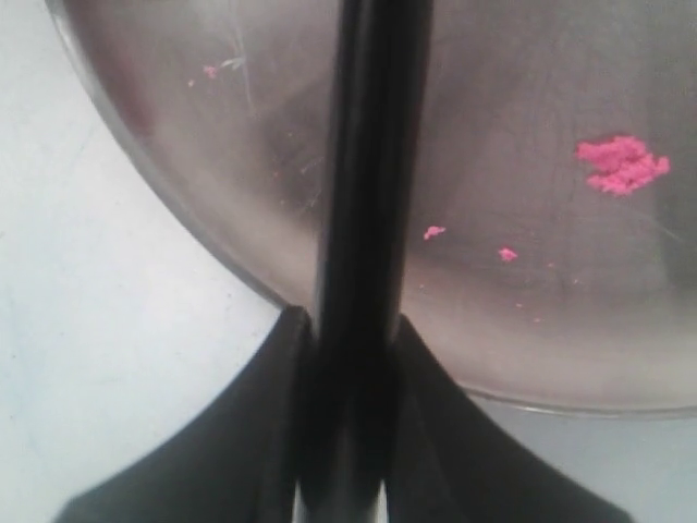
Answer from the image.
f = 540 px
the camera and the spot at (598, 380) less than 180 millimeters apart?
Yes.
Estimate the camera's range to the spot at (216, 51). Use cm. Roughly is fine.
It's 13 centimeters away.
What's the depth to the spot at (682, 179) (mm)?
It's 126 millimeters away.
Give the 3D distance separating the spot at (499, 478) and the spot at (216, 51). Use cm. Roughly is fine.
Just about 11 centimeters.
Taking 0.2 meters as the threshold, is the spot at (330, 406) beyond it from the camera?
No.
